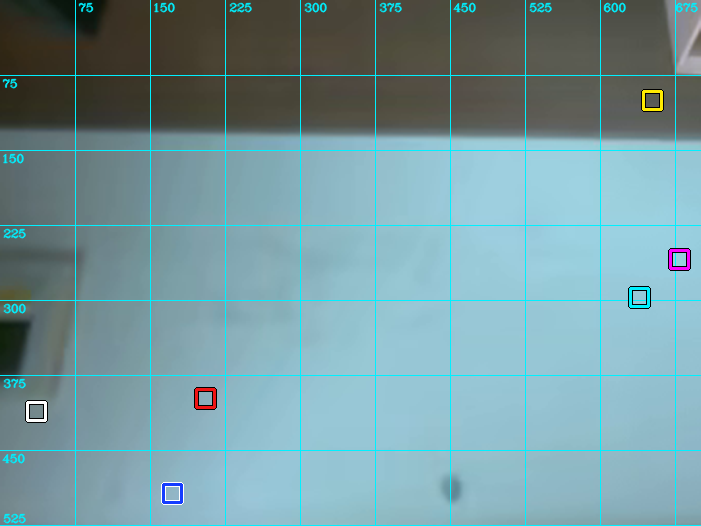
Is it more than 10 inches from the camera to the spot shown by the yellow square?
Yes.

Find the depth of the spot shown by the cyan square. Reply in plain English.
About 23.5 inches from the camera.

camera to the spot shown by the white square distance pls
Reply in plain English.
The camera is 24.1 inches from the spot shown by the white square.

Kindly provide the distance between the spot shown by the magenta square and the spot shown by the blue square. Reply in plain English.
Looks like 19.4 inches.

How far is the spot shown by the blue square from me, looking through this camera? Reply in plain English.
Depth: 22.9 inches.

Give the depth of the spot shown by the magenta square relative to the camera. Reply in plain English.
Roughly 23.7 inches.

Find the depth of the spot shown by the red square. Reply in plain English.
It's about 23.8 inches away.

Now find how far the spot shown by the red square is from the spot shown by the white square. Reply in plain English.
About 5.4 inches apart.

